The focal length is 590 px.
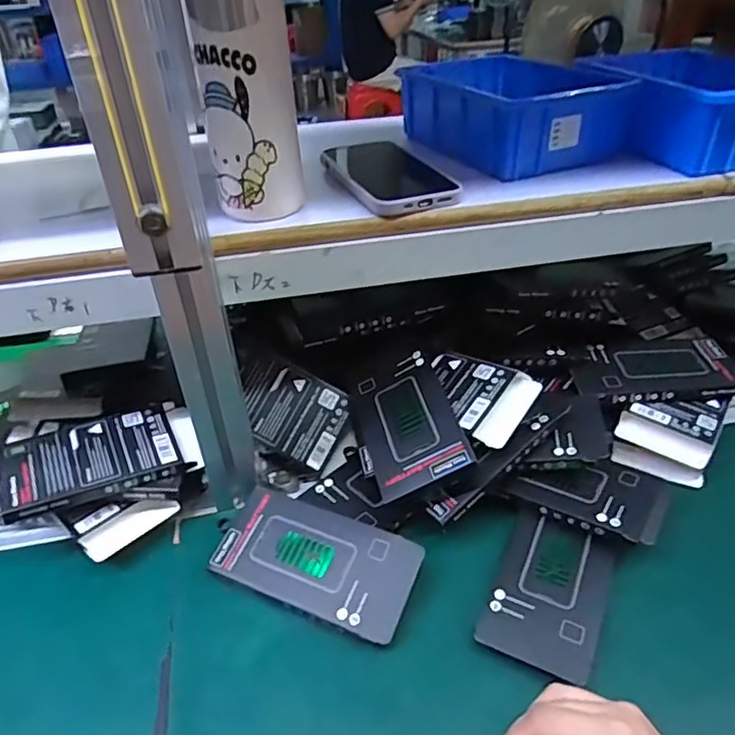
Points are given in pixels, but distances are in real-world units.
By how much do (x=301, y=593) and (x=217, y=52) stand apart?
372 mm

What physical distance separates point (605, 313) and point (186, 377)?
0.41 metres

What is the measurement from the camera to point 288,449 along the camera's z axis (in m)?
0.53

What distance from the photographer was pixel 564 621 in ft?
1.34

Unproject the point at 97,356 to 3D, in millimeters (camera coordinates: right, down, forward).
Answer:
(-266, -10, 582)

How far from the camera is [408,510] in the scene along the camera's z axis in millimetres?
494

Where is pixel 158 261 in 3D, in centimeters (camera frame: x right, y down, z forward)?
(-12.0, -6.0, 33.8)

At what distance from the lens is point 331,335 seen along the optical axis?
0.58 metres

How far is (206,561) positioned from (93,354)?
0.830ft

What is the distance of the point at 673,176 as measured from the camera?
1.606 feet

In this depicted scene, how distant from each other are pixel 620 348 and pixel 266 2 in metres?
0.43

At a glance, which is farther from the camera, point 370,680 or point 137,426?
point 137,426

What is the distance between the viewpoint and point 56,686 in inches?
15.62

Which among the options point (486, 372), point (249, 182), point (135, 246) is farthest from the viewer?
point (486, 372)

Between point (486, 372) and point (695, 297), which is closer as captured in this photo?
point (486, 372)

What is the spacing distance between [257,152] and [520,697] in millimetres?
400

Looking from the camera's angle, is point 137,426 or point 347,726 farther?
point 137,426

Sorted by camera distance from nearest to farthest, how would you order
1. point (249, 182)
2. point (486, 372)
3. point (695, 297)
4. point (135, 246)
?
1. point (135, 246)
2. point (249, 182)
3. point (486, 372)
4. point (695, 297)

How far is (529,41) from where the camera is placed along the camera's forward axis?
4.628 feet

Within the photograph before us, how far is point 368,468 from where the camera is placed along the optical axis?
19.21 inches

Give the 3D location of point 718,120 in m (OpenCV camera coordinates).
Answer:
(0.266, -0.187, 0.448)

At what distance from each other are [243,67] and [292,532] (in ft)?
1.09

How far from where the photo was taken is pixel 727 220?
0.89m
